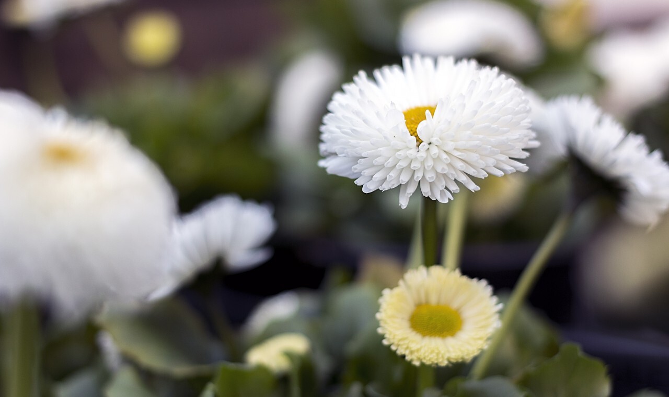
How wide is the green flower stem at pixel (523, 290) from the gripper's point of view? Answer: 0.3 centimeters
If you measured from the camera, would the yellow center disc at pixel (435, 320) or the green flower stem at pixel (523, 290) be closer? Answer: the yellow center disc
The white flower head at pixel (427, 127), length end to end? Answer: 3.7 centimeters
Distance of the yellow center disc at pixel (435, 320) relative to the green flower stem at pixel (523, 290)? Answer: 3.6 centimeters
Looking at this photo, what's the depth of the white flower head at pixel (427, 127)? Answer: 17.0 centimeters
